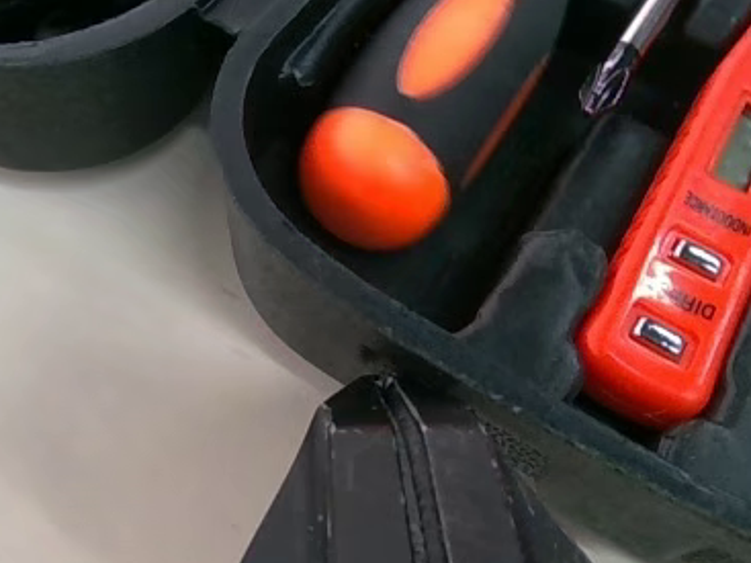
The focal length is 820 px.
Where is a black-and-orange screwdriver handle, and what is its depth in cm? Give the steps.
Location: (455, 74)
Endpoints: (399, 4), (533, 91)
Size in pixels = sqrt((533 - 399)^2 + (91 - 4)^2) = 160 px
Physical size: about 2.2 cm
Distance from the camera = focal length * physical size / size in pixels = 820 * 2.2 / 160 = 11.3 cm
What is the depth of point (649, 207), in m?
0.106
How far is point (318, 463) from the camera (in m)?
0.073
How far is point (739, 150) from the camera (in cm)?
11.1
